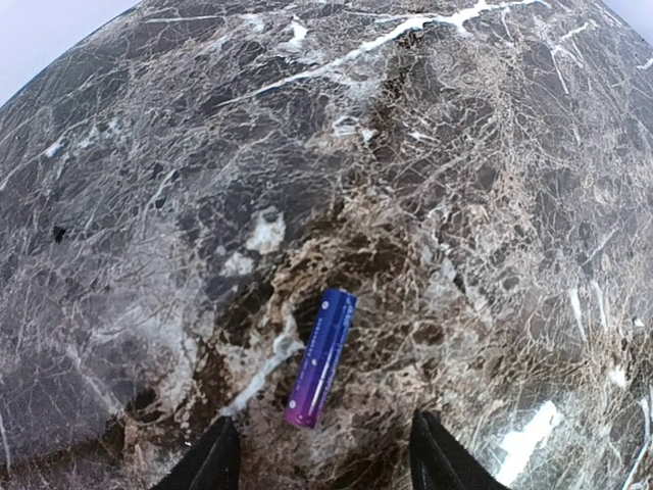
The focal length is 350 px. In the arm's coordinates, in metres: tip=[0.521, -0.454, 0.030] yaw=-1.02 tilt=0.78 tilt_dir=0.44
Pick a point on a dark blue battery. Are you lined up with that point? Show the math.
Dark blue battery: at (322, 352)
Going straight down, the gripper lands at: (324, 428)
Offset right in the image ≈ -0.001 m
Offset up in the image ≈ 0.024 m
Image right, in the arm's axes = (cos(yaw), sin(yaw)) = (cos(-1.02), sin(-1.02)) = (0.523, -0.852)
Image up, in the arm's axes = (-sin(yaw), cos(yaw)) = (0.852, 0.523)
Move = offset right · image right + offset up · image up = -0.001 · (0.523, -0.852) + 0.024 · (0.852, 0.523) = (0.020, 0.013) m
Target = tip + move = (0.521, -0.454) + (0.020, 0.013) = (0.541, -0.441) m
Distance to move = √(0.020² + 0.013²) = 0.024 m
Lined up (within 0.02 m)? 0.024 ≥ 0.02, so no
